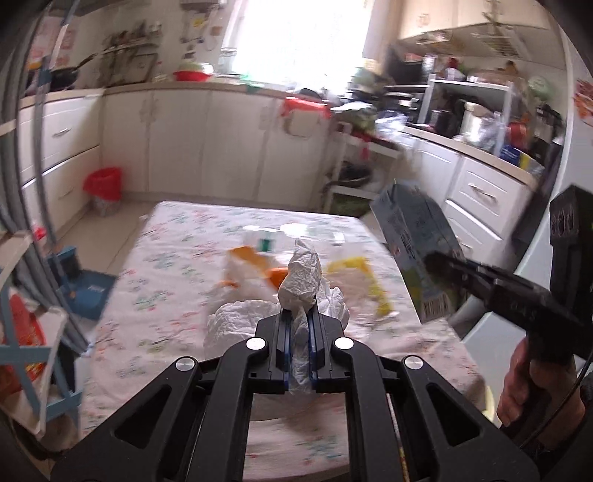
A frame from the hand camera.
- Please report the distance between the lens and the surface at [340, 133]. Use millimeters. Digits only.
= 1098
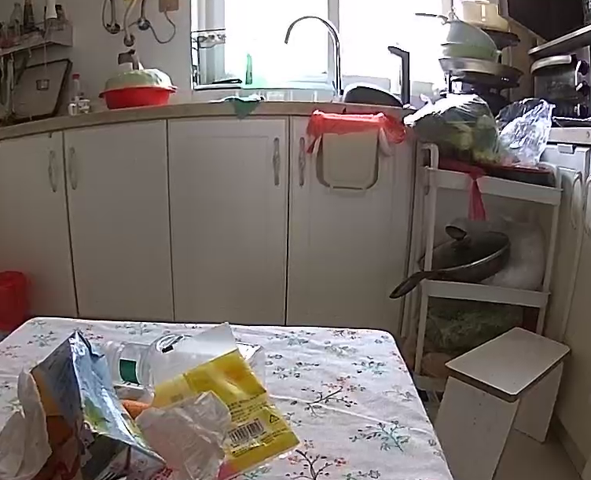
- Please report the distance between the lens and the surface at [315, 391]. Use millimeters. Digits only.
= 450
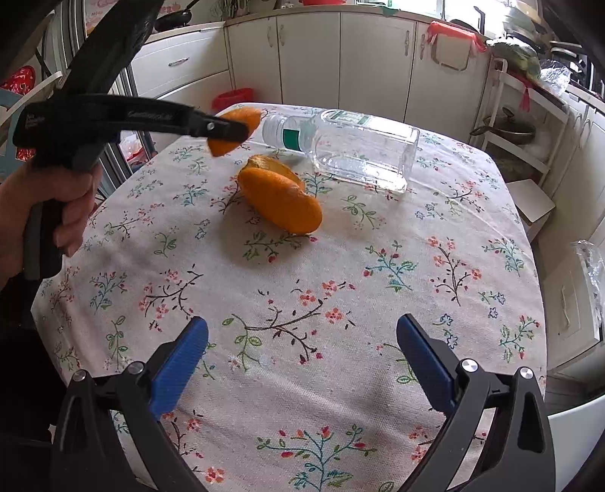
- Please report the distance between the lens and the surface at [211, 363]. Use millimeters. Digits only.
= 116
